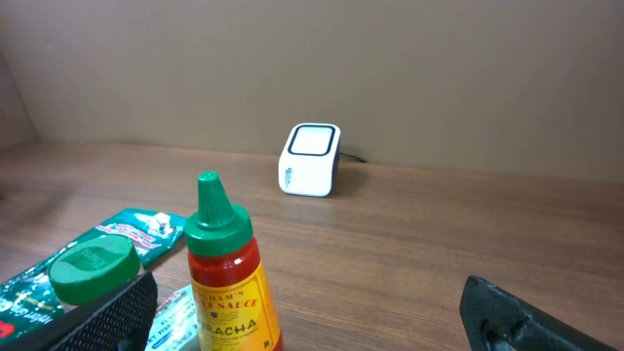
How far forward of the tool tip is the package near (174, 326), along the tool axis? -> Approximately 11.2 centimeters
Check whether the green packet near (31, 306) sits less than 20 centimeters away from the jaw tips. -> No
In the gripper's camera frame: up or down to point at the package near (174, 326)? -> Down
What is the remaining forward travel for the fingers to reach the bottle near (237, 313)? -> Approximately 7.1 centimeters
Operator question: how far should I jog the arm left/right and up/down to center on the bottle near (237, 313)? -> 4.5 centimeters left and 9.0 centimeters down
